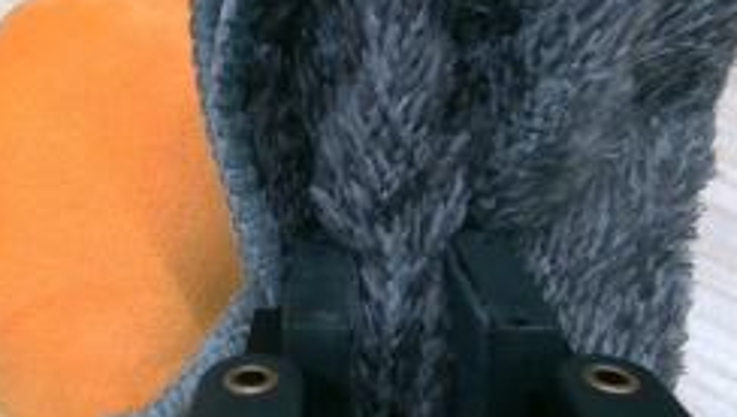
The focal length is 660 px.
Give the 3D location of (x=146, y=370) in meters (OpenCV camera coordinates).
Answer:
(-0.033, 0.024, 0.094)

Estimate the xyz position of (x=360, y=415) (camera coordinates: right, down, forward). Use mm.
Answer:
(-1, 27, 85)

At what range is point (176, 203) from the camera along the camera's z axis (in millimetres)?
116

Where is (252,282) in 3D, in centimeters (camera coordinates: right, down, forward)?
(-1.6, 1.0, 9.2)

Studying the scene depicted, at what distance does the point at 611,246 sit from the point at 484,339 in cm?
4.5

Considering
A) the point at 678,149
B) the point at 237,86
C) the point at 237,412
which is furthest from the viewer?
the point at 678,149

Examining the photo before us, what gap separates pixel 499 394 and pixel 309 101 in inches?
1.76

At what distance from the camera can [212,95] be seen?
0.086 m

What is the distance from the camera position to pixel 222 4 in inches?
3.44

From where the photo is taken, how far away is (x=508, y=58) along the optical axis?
0.092m

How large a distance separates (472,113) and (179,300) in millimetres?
51

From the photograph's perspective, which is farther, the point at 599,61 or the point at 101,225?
the point at 101,225

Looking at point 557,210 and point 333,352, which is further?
point 557,210

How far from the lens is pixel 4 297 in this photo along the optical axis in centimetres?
11.0

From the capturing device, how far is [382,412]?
0.284 feet

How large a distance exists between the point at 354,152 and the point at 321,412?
3.4 cm

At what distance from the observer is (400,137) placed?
87mm

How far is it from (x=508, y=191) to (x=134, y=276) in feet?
0.217

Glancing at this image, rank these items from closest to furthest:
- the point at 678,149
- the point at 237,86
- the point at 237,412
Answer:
the point at 237,412 < the point at 237,86 < the point at 678,149

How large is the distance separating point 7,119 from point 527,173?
90 mm

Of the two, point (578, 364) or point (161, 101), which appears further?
point (161, 101)

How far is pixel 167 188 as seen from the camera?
0.117 metres

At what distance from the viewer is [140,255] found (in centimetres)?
11.5
